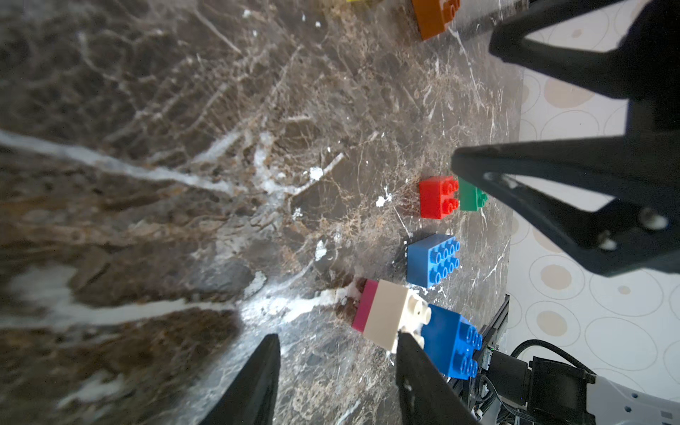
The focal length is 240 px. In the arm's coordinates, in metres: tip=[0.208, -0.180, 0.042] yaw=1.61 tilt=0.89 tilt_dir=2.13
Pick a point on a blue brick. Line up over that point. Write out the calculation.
Blue brick: at (433, 263)
Going straight down, the gripper lands at: (286, 317)
Offset right in the image ≈ 0.134 m
Offset up in the image ≈ 0.002 m
Image right, in the arm's axes = (cos(yaw), sin(yaw)) = (cos(1.61), sin(1.61)) = (-0.039, 0.999)
Image up, in the arm's axes = (-sin(yaw), cos(yaw)) = (-0.999, -0.039)
Move = offset right × image right + offset up × image up = 0.134 × (-0.039, 0.999) + 0.002 × (-0.999, -0.039) = (-0.007, 0.134) m
Target = tip + move = (0.208, -0.180) + (-0.007, 0.134) = (0.201, -0.046) m
Distance to move = √((-0.007)² + 0.134²) = 0.134 m
Lined up before the move (within 0.02 m)? 0.134 ≥ 0.02, so no
